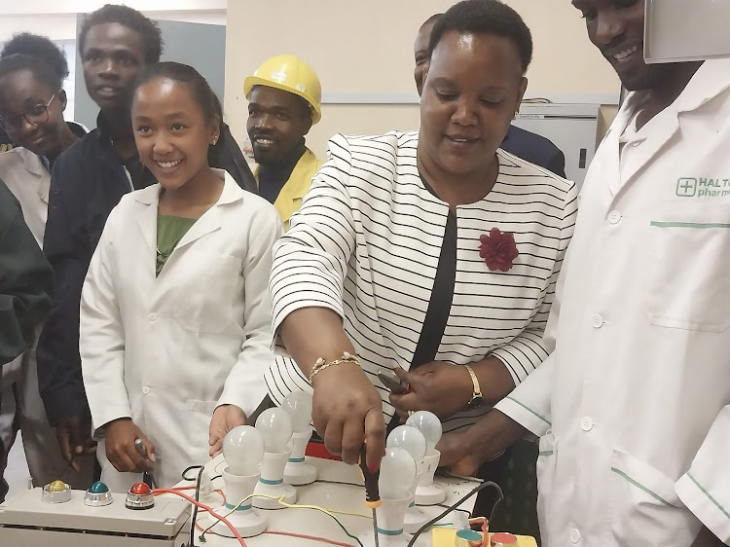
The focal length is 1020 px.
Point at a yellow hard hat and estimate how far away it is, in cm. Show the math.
Location: (288, 80)
Edge pixels: (257, 68), (321, 93)
Span in the image = sqrt((321 - 257)^2 + (93 - 68)^2) = 69 px
Physical span: about 19.6 cm
Distance = focal length * physical span / span in the image = 1020 * 19.6 / 69 = 289.7 cm
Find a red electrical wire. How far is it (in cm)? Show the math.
Location: (205, 508)
Edge pixels: (155, 489), (246, 546)
Span in the image = sqrt((246 - 155)^2 + (546 - 489)^2) = 107 px
Physical span: about 16.9 cm
Distance = focal length * physical span / span in the image = 1020 * 16.9 / 107 = 161.1 cm
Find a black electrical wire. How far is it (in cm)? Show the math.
Location: (456, 505)
Edge pixels: (406, 546), (498, 486)
Span in the image = sqrt((498 - 406)^2 + (546 - 486)^2) = 110 px
Physical span: about 17.9 cm
Distance = focal length * physical span / span in the image = 1020 * 17.9 / 110 = 166.0 cm
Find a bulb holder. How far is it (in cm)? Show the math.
Location: (243, 512)
Edge pixels: (228, 467), (243, 536)
Span in the image = sqrt((243 - 228)^2 + (536 - 467)^2) = 71 px
Physical span: about 10.6 cm
Distance = focal length * physical span / span in the image = 1020 * 10.6 / 71 = 152.3 cm
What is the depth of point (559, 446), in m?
1.751
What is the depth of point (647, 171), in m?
1.682
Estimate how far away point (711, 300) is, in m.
1.557
